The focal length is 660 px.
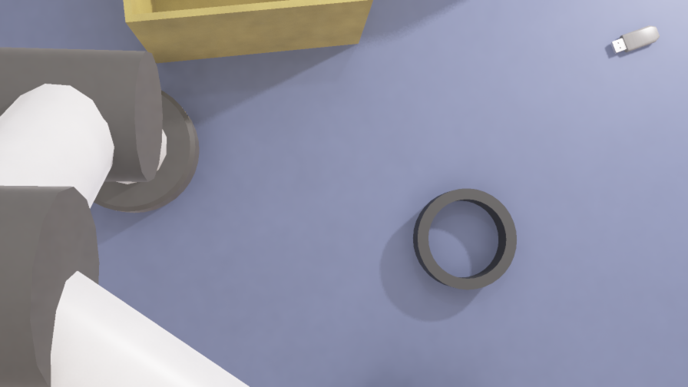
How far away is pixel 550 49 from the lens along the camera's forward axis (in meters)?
0.674

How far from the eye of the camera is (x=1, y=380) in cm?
26.6

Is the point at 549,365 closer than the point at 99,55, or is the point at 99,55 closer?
the point at 99,55

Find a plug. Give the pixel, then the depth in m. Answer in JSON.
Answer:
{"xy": [636, 39], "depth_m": 0.674}

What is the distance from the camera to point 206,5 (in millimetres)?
646

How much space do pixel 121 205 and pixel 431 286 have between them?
0.303 m

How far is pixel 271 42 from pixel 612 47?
1.149 feet

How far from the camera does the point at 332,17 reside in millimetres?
570

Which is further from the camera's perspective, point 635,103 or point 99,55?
point 635,103

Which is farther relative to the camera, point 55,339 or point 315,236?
point 315,236

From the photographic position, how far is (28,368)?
0.261m

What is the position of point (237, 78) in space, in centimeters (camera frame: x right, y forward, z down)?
(-10.5, 64.6, -11.3)

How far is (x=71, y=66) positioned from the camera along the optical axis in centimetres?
42.2

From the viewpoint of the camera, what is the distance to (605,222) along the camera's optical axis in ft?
2.182

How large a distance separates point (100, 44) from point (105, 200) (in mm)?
159

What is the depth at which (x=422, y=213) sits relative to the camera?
635 millimetres

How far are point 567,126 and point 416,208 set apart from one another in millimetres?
178

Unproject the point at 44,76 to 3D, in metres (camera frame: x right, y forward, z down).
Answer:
(-0.190, 0.416, -0.074)
